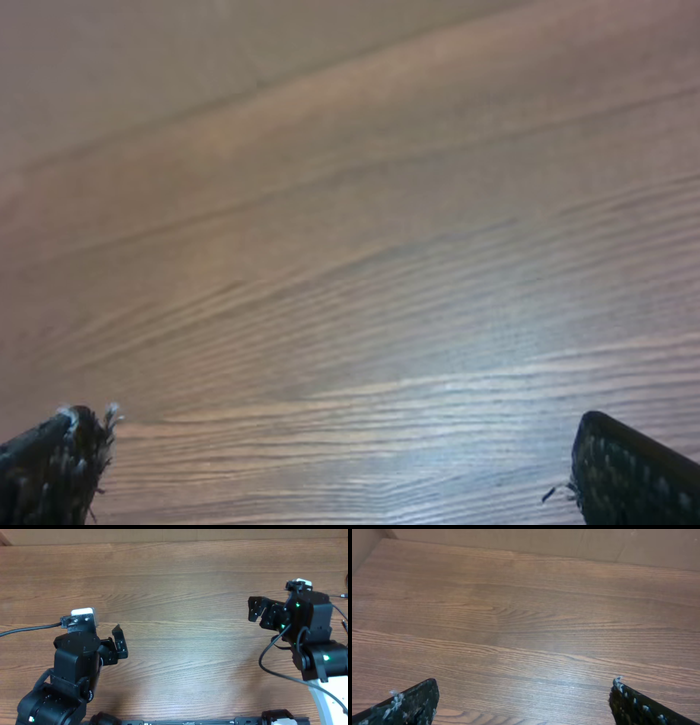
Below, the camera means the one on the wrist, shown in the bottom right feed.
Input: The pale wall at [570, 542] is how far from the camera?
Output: 59.7 cm.
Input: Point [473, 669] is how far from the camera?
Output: 43.6 cm.
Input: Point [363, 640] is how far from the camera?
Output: 46.1 cm.
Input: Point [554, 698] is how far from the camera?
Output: 41.1 cm.
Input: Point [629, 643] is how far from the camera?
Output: 48.5 cm.
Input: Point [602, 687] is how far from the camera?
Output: 42.5 cm.
